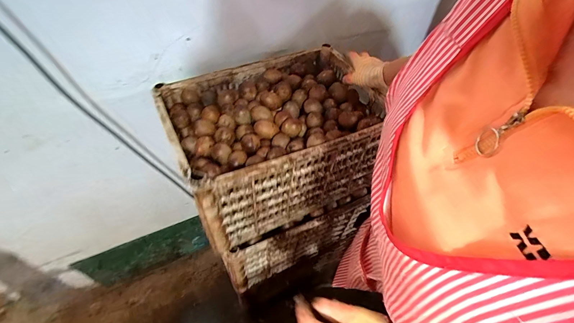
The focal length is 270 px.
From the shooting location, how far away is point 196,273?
1.23m

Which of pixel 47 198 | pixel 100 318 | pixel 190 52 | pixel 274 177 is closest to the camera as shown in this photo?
pixel 274 177

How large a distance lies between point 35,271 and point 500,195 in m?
1.25

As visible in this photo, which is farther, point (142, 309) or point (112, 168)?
point (142, 309)

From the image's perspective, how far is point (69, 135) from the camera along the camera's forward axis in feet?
2.12

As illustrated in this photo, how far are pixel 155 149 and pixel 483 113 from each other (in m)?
0.80

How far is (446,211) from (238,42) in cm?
63.1

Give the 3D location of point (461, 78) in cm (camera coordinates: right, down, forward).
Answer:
(13.5, -6.5, 21.2)

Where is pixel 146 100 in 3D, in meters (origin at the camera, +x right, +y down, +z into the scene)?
(-0.348, -0.150, 0.677)

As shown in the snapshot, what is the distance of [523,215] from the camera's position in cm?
15.6

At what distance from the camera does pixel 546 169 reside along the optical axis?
15.2cm

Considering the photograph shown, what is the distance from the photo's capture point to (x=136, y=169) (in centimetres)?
81.8

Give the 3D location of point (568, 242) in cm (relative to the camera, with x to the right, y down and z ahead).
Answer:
(14.0, 4.0, 13.6)

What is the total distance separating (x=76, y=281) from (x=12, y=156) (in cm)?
62.0

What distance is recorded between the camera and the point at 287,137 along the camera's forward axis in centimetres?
52.9

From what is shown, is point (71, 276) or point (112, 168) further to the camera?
point (71, 276)

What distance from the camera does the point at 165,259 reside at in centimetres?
118.1

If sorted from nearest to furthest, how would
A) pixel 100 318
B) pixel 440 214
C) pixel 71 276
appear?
1. pixel 440 214
2. pixel 71 276
3. pixel 100 318

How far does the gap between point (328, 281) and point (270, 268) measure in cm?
51.0

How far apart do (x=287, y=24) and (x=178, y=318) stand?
3.851 feet

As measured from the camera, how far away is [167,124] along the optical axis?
501 mm

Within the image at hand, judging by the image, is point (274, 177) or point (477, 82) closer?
point (477, 82)

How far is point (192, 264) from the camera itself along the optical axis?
49.35 inches
